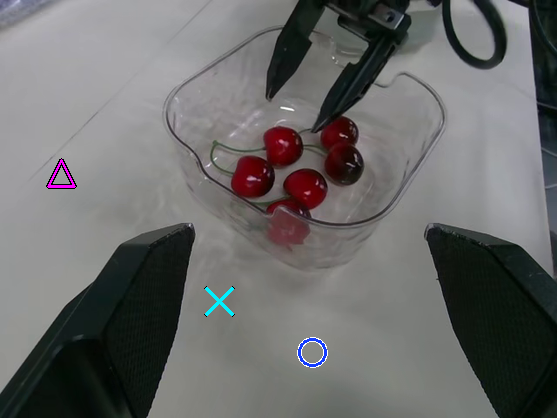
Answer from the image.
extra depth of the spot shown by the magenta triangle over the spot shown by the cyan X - 1.8 inches
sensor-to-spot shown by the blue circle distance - 7.8 inches
